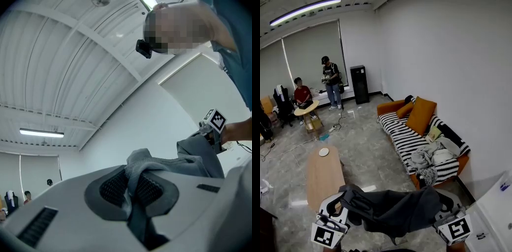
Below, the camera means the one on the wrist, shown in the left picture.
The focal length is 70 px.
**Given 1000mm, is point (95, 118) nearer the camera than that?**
No

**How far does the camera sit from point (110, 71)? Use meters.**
Depth: 1.218m.

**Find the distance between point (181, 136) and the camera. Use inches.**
That's 39.7in.

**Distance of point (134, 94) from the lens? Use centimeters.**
Approximately 168.2cm.

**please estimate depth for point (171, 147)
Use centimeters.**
It's about 108.3cm away.

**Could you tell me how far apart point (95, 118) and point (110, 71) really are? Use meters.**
~1.336m

